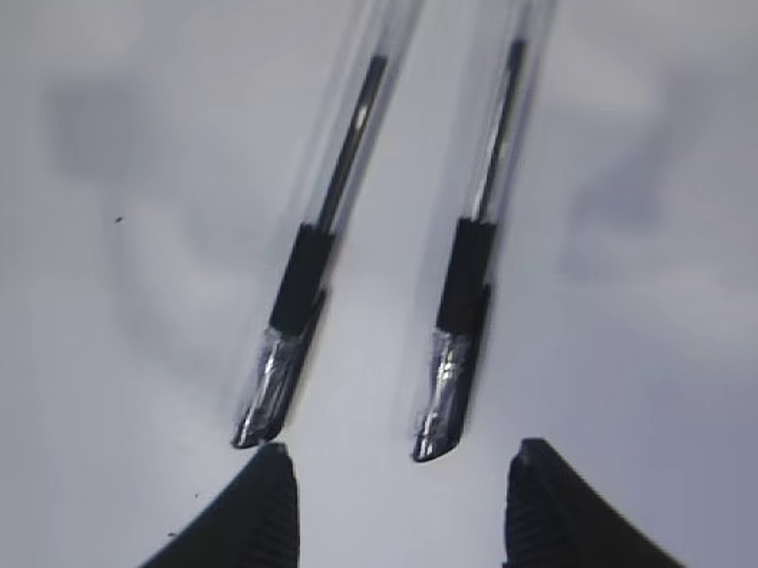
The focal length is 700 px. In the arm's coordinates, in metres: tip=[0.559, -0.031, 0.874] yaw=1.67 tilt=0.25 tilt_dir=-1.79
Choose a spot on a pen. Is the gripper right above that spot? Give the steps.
Pen: pixel (457, 327)
Spot straight below the gripper: (455, 320)
Error right in the image ≈ 0.001 m
Error up in the image ≈ -0.002 m
Image right, in the arm's axes = (cos(yaw), sin(yaw)) = (cos(1.67), sin(1.67)) = (-0.099, 0.995)
Image up, in the arm's axes = (-sin(yaw), cos(yaw)) = (-0.995, -0.099)
Move = error right × image right + error up × image up = 0.001 × (-0.099, 0.995) + (-0.002) × (-0.995, -0.099) = (0.002, 0.001) m
Goal = tip + move = (0.559, -0.031) + (0.002, 0.001) = (0.561, -0.030) m
Distance to move = √(0.002² + 0.001²) = 0.002 m
Lined up (within 0.02 m)? 0.002 < 0.02, so yes
